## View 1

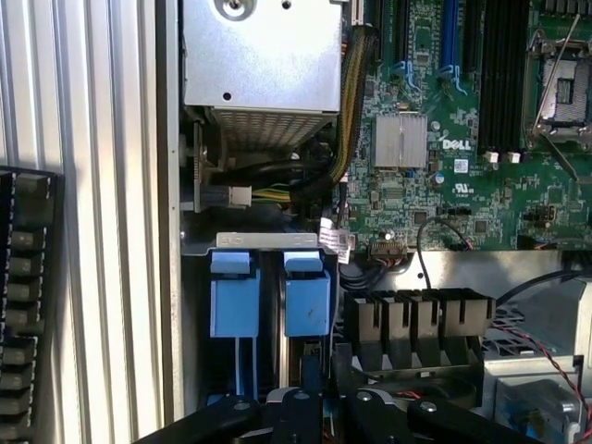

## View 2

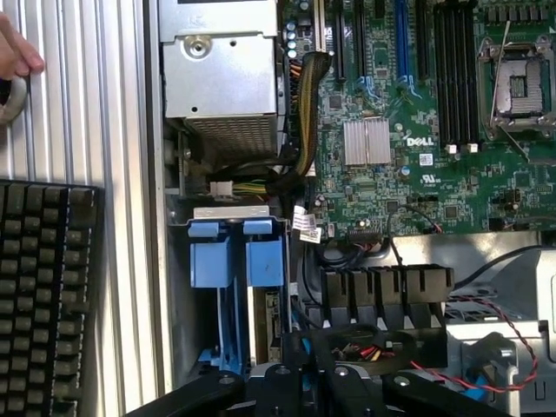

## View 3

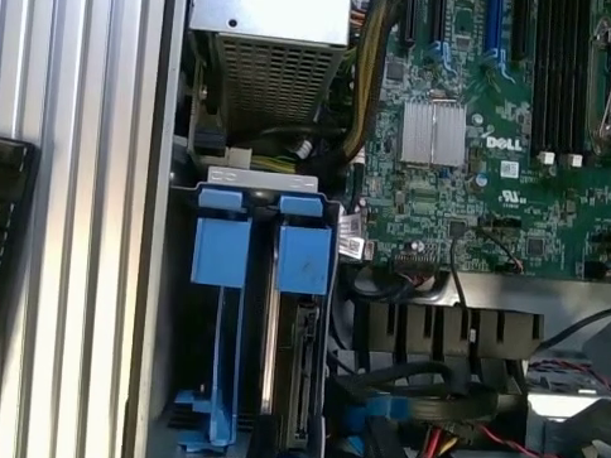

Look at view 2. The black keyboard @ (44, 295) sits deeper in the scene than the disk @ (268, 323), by 0.11 m.
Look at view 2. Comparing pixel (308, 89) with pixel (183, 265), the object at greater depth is pixel (308, 89).
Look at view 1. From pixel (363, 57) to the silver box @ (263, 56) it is 0.09 m.
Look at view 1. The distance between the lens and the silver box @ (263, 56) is 0.14 m.
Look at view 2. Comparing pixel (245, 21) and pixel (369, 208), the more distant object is pixel (369, 208).
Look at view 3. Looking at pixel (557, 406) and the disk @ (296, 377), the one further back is pixel (557, 406).
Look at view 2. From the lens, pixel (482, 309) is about 0.28 m away.
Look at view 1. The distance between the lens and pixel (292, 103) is 0.14 m.
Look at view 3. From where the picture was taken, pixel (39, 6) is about 0.34 m away.
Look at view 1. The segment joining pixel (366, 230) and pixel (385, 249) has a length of 0.02 m.
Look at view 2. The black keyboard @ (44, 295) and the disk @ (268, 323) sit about 0.24 m from each other.
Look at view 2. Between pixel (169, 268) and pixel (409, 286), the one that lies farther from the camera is pixel (409, 286).
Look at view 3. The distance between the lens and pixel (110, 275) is 0.34 m.
